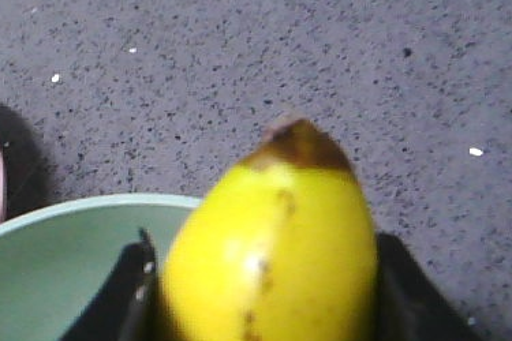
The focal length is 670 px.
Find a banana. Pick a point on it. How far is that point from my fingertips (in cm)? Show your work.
Where the fingertips would meet: pixel (238, 287), depth ≈ 11.7 cm
Banana: pixel (264, 317), depth ≈ 8.7 cm
Forward = object depth - fingertip depth = 8.7 - 11.7 = -3.0 cm
Right of the fingertips ≈ 0.3 cm
Down from the fingertips ≈ -0.4 cm
Straight-line distance = √(forward² + right² + down²) = √((-3.0)² + 0.3² + (-0.4)²) = 3.0 cm
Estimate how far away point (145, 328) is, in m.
0.087
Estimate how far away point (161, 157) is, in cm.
31.5
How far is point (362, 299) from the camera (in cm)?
9.3
